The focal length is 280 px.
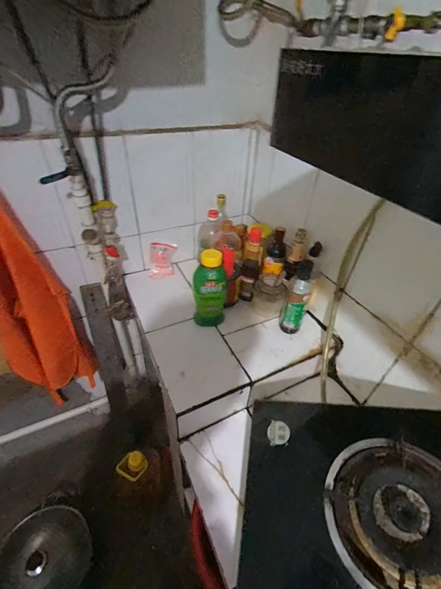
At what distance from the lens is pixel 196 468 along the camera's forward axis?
707 millimetres

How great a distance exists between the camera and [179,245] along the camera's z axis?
1093 mm

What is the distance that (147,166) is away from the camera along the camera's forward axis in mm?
899

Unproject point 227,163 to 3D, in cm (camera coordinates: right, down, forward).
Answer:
(2.4, -46.2, 100.2)

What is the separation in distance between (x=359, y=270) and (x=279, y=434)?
0.458m

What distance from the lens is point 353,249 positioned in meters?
0.707

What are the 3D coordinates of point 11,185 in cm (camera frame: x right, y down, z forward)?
(-48.5, -25.4, 65.9)

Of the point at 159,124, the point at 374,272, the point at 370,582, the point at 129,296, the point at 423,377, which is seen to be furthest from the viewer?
the point at 129,296

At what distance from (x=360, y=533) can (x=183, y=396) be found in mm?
435

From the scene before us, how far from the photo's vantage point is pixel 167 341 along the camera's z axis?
0.816 metres

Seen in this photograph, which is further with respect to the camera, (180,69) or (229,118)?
(229,118)

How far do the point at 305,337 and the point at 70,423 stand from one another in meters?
1.251

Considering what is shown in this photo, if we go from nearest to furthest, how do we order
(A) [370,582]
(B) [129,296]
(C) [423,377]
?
(A) [370,582] → (C) [423,377] → (B) [129,296]

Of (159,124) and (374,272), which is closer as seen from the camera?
(374,272)

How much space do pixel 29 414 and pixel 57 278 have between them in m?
0.743

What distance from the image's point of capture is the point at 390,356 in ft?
2.320

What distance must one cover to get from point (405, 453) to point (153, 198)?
939mm

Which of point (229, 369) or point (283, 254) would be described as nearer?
point (229, 369)

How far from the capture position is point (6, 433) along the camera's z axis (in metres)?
1.247

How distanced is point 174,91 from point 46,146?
371mm

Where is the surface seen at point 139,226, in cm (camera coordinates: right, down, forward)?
(-28.5, -23.7, 99.2)

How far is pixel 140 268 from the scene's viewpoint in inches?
42.24

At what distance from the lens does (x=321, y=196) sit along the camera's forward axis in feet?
2.683
